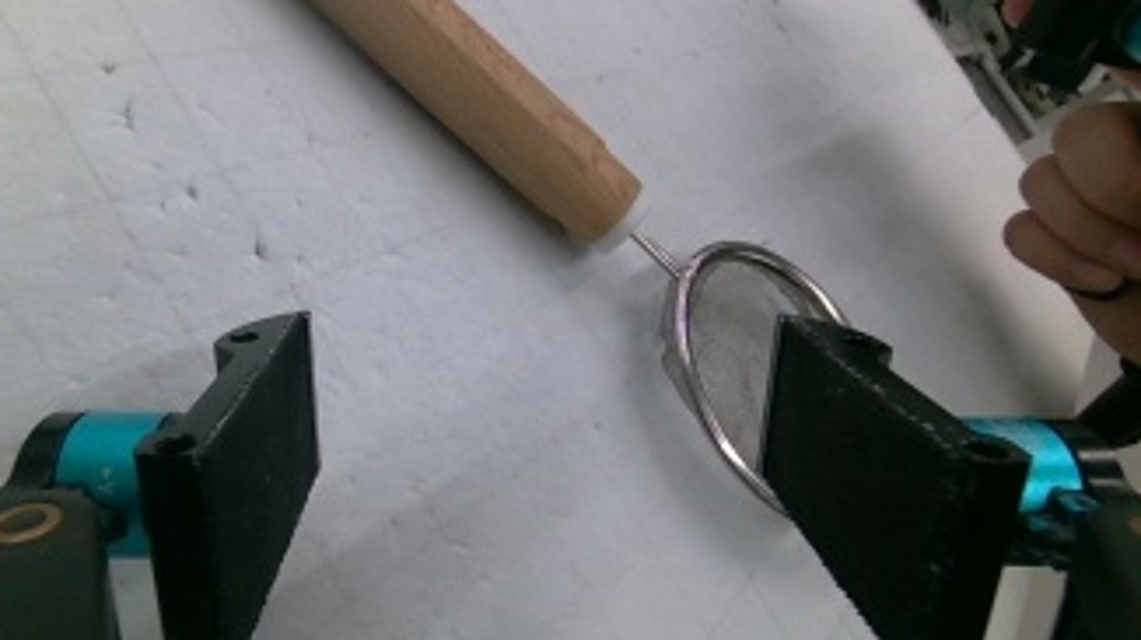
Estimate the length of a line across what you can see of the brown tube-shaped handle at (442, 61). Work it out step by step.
Real size ≈ 1.9 cm
Edges: (414, 92), (475, 25)
Size in the image = sqrt((475 - 414)^2 + (92 - 25)^2) = 91 px
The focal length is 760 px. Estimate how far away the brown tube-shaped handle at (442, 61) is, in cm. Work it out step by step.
Depth = focal length * real size / size in the image = 760 * 1.9 / 91 = 15.9 cm
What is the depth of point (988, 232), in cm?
34.6
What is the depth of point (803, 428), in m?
0.094
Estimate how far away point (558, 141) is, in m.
0.157
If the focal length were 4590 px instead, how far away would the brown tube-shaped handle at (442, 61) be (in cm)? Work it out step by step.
Depth = focal length * real size / size in the image = 4590 * 1.9 / 91 = 95.8 cm
